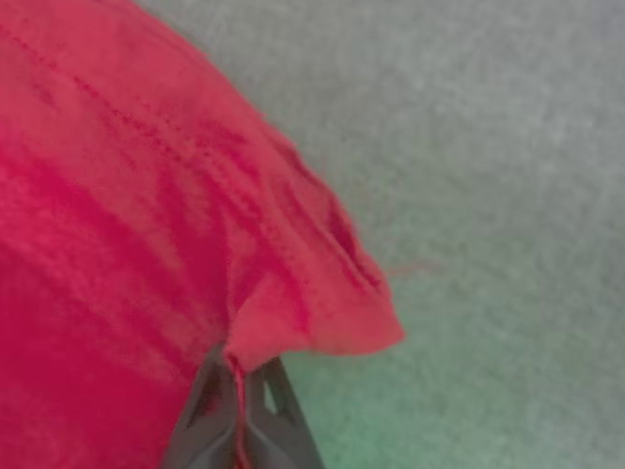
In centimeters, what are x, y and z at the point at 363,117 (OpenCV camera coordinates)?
(1.4, -3.3, 14.0)

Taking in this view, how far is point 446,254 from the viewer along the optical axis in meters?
0.142

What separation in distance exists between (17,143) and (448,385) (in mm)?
131

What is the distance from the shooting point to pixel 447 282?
0.141 m

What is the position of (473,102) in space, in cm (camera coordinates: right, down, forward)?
(4.6, -3.8, 14.9)

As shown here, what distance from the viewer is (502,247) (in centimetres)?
14.6

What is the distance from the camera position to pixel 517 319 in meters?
0.146

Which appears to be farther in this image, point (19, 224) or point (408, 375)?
point (408, 375)

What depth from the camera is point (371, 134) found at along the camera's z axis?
14.0cm

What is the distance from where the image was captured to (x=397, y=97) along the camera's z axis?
0.144 m

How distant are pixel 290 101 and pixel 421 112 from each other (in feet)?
0.126

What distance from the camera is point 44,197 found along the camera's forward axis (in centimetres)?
9.9

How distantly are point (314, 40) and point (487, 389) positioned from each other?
0.368 feet

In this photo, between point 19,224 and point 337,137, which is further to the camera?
point 337,137

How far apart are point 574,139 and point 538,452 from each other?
0.094m

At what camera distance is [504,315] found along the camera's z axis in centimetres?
14.5

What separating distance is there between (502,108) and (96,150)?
4.57 inches

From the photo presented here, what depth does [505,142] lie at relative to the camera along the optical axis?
15.0cm

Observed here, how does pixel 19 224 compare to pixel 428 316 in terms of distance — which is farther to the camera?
pixel 428 316

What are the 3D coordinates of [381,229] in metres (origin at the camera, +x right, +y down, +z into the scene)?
(0.019, -0.001, 0.138)
